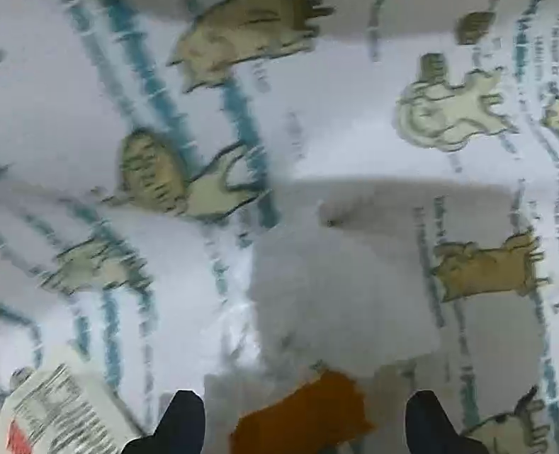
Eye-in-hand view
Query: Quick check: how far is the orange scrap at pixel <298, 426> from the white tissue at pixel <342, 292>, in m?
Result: ~0.049 metres
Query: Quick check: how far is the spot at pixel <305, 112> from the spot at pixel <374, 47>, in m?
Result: ~0.029 metres
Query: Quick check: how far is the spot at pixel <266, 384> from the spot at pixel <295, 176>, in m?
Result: ~0.070 metres
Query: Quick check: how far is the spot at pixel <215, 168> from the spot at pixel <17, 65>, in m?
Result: ~0.059 metres
